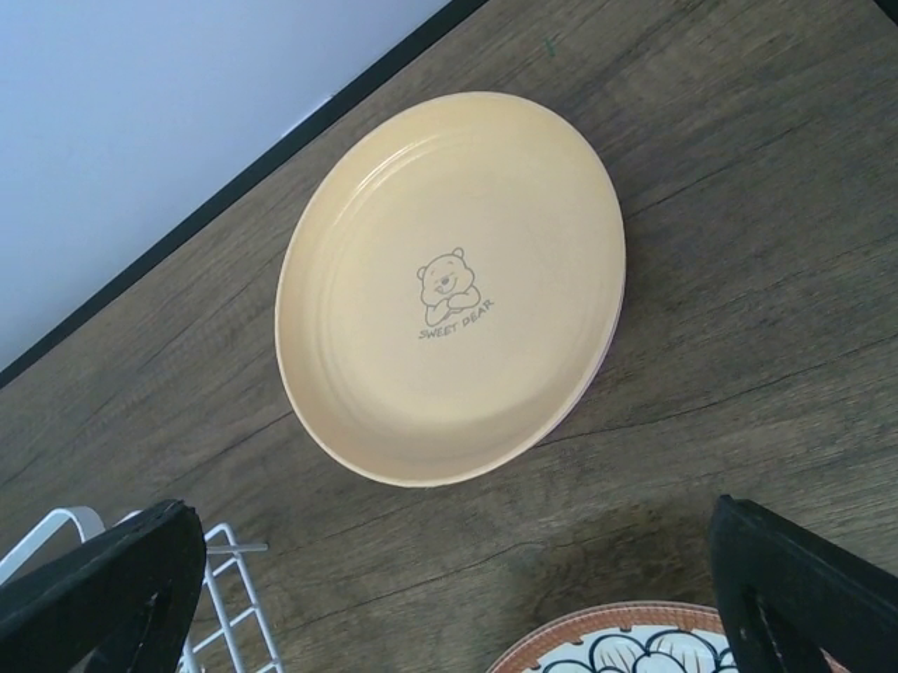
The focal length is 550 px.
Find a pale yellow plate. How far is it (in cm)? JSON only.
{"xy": [451, 288], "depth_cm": 28.9}
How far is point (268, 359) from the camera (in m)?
0.360
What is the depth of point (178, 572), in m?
0.087
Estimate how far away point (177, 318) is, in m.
0.410
